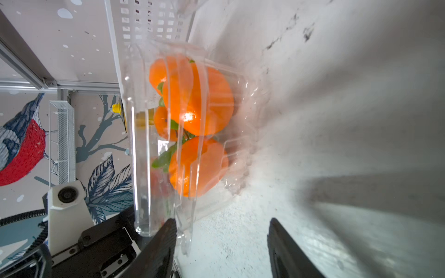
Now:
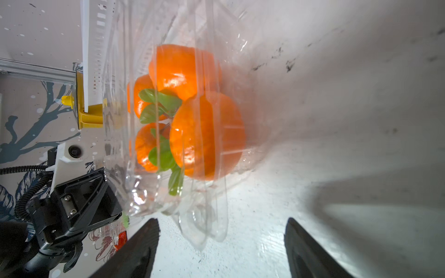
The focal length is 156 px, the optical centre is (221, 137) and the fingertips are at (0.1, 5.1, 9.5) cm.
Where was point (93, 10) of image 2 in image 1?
[118, 29]
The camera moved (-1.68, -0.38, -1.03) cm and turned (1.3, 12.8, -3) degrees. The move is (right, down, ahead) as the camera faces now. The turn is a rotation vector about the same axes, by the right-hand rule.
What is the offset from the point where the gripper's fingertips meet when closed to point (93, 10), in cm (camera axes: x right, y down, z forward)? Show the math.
In image 1: (118, 29)
Lens distortion: small
Corrected for the turn = (118, 29) rotated by (-1.3, -12.8, 3) degrees = (68, 6)
Disparity in x = 68 − 93 = -25 px
Pixels from centre = 68 − 221 = -153 px
Depth = (focal length × move right − pixels from centre × move ahead) ÷ disparity = (156 × (-1.68) − (-153) × (-1.03)) ÷ (-25) = (-262.08 − 157.59) ÷ (-25) = -419.67 ÷ (-25) = 16.8 cm
Right of the camera ≈ -13.7 cm
Down from the camera ≈ -12.8 cm
Offset = (right, down, depth) − fingertips = (-13.7, -12.8, 16.8) − (0.1, 5.1, 9.5) = (-13.8, -17.9, 7.3) cm
Would the fingertips close on that exact spot? no
